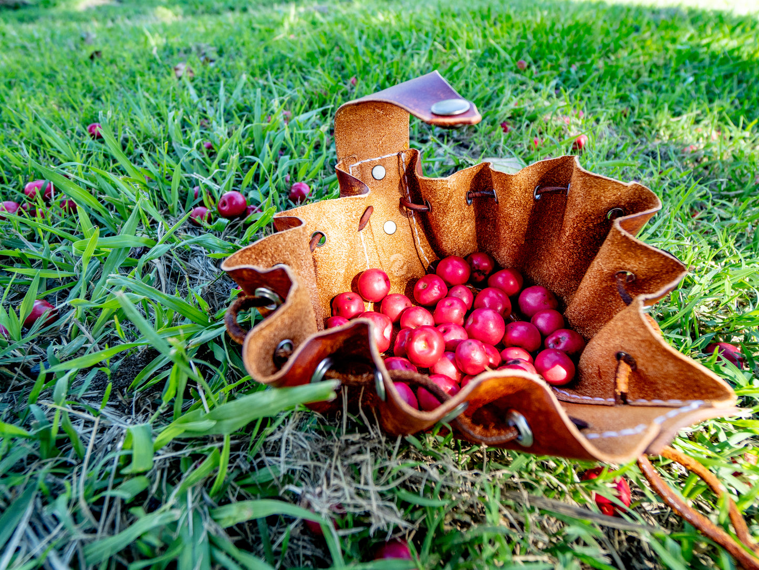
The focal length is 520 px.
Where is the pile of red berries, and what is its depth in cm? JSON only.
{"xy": [463, 325], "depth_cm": 20.8}
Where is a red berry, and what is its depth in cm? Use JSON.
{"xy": [615, 489], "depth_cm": 16.3}
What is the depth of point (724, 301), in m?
0.22
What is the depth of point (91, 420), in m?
0.17
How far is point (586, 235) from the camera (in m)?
0.19
